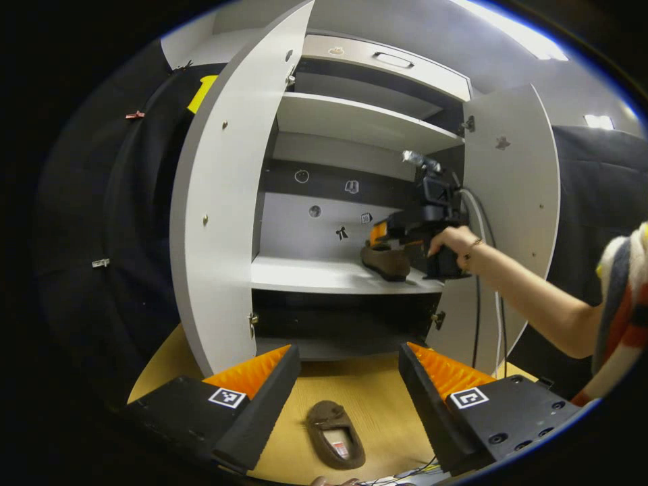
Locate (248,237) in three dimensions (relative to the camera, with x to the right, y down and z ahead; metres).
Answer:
(-0.138, -0.011, 0.373)

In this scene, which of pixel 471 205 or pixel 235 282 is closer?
pixel 235 282

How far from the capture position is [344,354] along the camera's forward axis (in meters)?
0.46

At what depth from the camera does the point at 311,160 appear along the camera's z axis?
65.4cm

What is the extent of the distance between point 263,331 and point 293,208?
1.399ft

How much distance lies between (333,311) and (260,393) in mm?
636

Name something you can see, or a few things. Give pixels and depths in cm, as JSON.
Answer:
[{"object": "white two-door shoe cabinet", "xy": [216, 223], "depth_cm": 21.1}, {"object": "pale wooden floor", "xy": [365, 391], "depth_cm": 43.6}]

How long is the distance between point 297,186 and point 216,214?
1.602 feet

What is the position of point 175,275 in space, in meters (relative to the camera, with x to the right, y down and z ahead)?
(-0.124, 0.029, 0.146)

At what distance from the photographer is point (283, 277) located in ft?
1.52

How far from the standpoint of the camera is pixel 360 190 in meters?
0.69

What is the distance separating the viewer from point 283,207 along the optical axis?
672 millimetres

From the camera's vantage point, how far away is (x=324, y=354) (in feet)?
1.49

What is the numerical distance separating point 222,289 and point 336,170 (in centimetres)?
56.9

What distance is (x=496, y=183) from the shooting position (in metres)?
0.35

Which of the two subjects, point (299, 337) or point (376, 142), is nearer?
point (299, 337)

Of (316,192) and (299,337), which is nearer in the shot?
(299,337)

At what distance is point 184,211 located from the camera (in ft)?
0.46
